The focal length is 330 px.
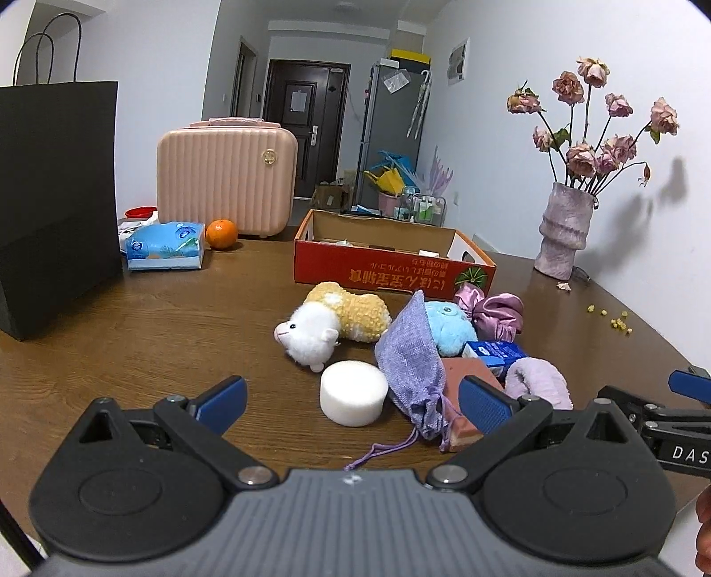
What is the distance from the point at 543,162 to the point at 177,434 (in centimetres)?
146.2

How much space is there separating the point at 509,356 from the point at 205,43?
311.9 cm

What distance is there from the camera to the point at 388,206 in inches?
113.50

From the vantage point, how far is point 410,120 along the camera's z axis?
288.1 cm

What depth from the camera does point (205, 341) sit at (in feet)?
1.168

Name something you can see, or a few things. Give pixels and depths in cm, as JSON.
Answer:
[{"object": "lilac drawstring pouch", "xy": [411, 364], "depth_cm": 28.8}, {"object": "white sponge cylinder", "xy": [353, 393], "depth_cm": 27.5}, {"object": "pink satin scrunchie", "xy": [493, 311], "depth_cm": 41.3}, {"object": "blue plush", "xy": [451, 326], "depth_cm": 39.7}, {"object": "pink case", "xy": [227, 178], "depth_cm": 61.7}, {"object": "tissue pack", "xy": [165, 247], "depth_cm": 48.1}]

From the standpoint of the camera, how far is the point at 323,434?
10.56 inches

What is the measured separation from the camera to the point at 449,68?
2085 millimetres

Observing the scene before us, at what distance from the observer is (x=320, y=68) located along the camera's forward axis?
3997 mm

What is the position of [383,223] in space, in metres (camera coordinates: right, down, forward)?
(0.065, -0.161, 0.708)

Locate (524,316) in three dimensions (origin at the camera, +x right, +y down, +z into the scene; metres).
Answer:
(0.299, 0.033, 0.531)

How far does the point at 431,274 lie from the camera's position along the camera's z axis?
0.519 meters

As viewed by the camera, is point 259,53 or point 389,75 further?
point 259,53

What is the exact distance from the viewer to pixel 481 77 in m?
1.625

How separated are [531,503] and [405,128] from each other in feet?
11.035

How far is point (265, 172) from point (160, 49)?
2.803 m

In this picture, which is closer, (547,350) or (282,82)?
(547,350)

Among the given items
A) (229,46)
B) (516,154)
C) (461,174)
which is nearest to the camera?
(516,154)
